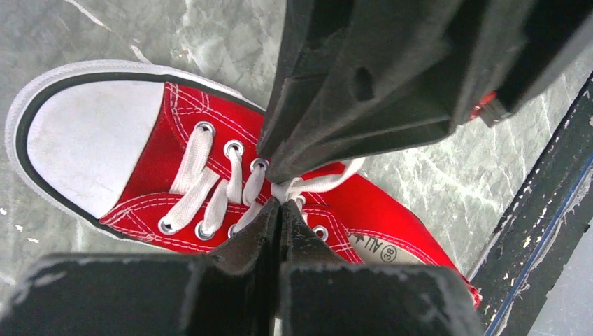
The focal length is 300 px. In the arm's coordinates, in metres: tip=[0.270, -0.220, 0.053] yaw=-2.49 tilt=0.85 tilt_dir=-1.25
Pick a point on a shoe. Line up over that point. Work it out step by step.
Shoe: at (132, 134)
Spot straight below the gripper: (259, 189)
Offset right in the image: about -0.066 m
Offset up in the image: about 0.034 m
Image right, in the arm's axes = (cos(yaw), sin(yaw)) = (cos(-2.49), sin(-2.49)) = (-0.795, -0.606)
Image up, in the arm's axes = (-sin(yaw), cos(yaw)) = (0.606, -0.795)
Move = offset right * image right + offset up * image up = -0.066 * (-0.795, -0.606) + 0.034 * (0.606, -0.795) = (0.073, 0.013) m
Goal = tip + move = (0.270, -0.220) + (0.073, 0.013) = (0.343, -0.207) m
Distance to move = sqrt(0.073^2 + 0.013^2) = 0.074 m
Lined up before the move (within 0.02 m)? 0.074 >= 0.02, so no
